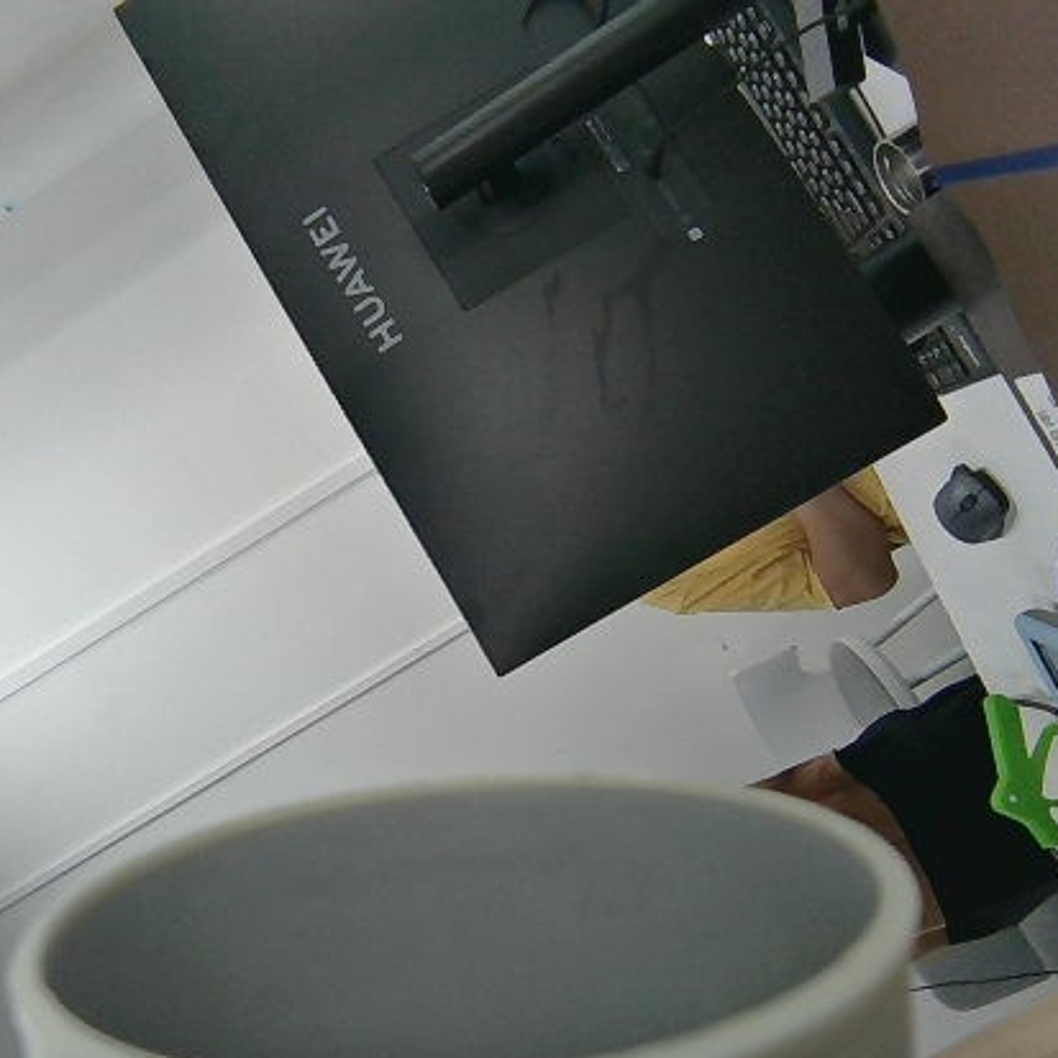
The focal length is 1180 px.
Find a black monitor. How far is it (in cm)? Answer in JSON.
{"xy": [600, 359], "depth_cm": 73.6}
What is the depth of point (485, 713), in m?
2.72
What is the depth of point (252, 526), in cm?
261.5
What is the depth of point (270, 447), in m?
2.57
